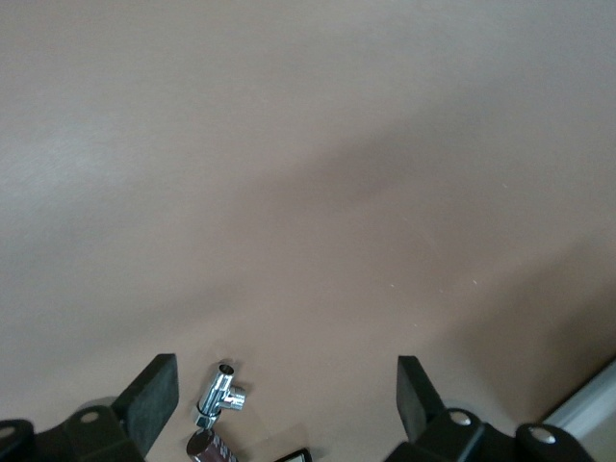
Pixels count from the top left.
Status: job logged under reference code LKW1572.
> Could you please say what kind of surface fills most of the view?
It is a smooth, plain, pale greyish-beige surface.
> When you look at this picture and think about how far things are from the camera, which would you say is nearer, the spot at column 302, row 324 or the spot at column 282, row 116? Answer in a sentence.
Between the spot at column 302, row 324 and the spot at column 282, row 116, the one more in the foreground is the spot at column 282, row 116.
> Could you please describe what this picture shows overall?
The view is mostly a plain, pale surface with soft shadows across it. Two black gripper fingers reach in from the bottom corners, and between them are a shiny metal fitting, a dark cylindrical object with pale lettering and part of a small black-edged item. A light-coloured bar or edge is visible at the lower right.
> At what distance from the camera does the spot at column 11, row 280 appear? Answer in a sentence.
The camera is separated from the spot at column 11, row 280 by 29.2cm.
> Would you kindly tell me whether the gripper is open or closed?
The gripper is open, with a wide gap between its two fingers.
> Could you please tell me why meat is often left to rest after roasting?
Resting helps the meat hold on to its juices when it is carved.
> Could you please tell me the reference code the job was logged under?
The job was logged under reference code LKW1572.
